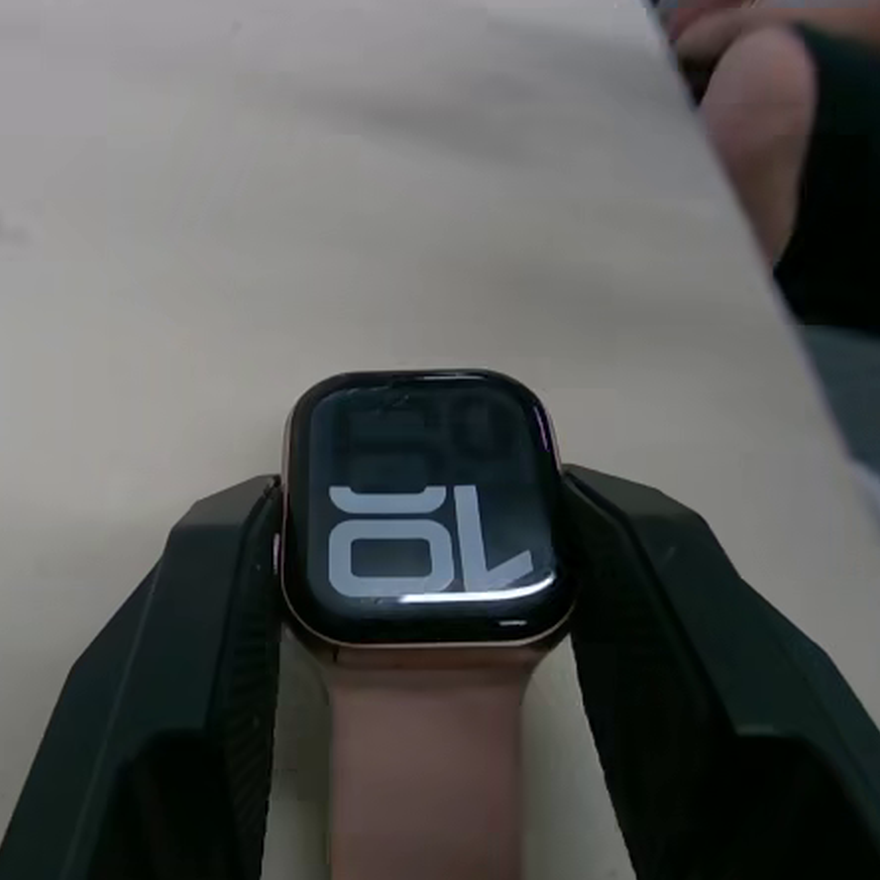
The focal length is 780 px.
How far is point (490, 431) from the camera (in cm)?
9.8
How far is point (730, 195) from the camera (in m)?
0.23
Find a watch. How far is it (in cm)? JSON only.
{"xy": [425, 559], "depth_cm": 8.8}
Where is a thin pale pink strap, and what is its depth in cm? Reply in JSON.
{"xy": [425, 766], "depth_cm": 8.7}
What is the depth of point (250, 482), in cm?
9.8
